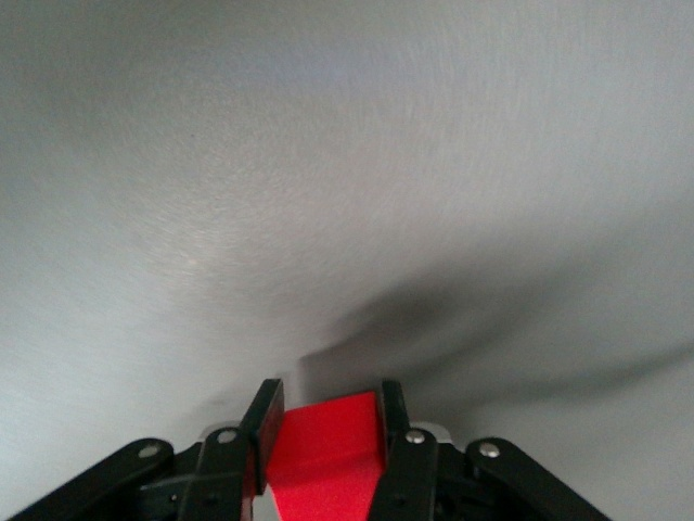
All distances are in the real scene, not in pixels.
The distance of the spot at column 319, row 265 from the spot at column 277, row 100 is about 57 millimeters.
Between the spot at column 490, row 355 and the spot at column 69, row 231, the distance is 167 millimeters.
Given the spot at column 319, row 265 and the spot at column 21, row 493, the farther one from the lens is the spot at column 21, row 493.
